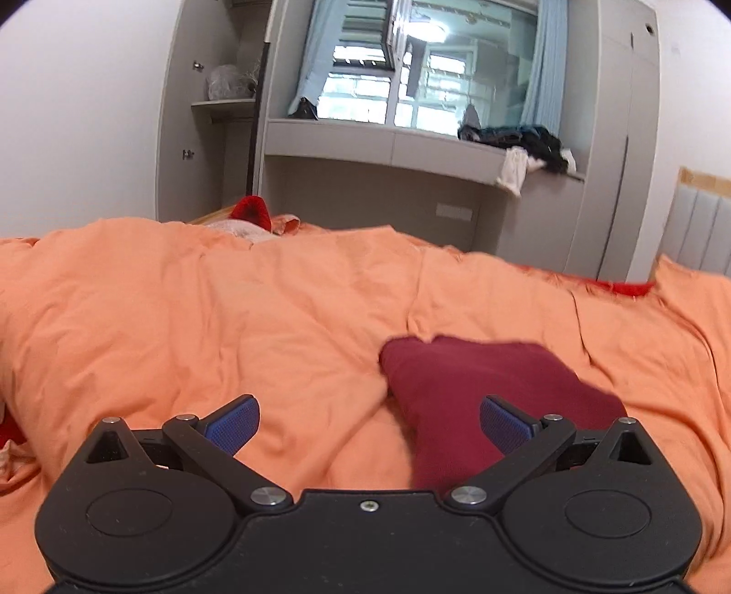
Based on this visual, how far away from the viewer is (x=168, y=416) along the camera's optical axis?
285 millimetres

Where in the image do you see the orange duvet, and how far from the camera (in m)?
(229,320), 0.432 m

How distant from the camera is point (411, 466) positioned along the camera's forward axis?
24.8 centimetres

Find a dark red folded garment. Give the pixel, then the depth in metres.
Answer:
(475, 389), 0.300 metres

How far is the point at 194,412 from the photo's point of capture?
0.300 m

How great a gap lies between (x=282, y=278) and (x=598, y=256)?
2.041 m

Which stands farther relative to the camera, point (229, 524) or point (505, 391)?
point (505, 391)

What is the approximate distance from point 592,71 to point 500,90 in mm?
1035

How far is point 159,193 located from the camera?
5.076 feet

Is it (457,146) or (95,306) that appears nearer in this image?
(95,306)

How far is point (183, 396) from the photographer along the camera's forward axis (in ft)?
1.037

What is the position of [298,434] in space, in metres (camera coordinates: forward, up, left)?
(0.262, -0.096, 0.058)

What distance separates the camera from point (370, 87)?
2118 millimetres

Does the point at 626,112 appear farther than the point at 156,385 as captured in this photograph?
Yes

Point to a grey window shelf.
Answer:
(411,146)

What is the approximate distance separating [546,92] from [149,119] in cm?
245.6

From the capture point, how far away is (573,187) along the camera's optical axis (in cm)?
163.3

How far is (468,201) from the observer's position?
7.336ft

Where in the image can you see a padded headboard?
(699, 233)

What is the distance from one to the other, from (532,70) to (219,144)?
227.9cm

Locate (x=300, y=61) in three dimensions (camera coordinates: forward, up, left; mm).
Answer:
(1735, 1649, 450)
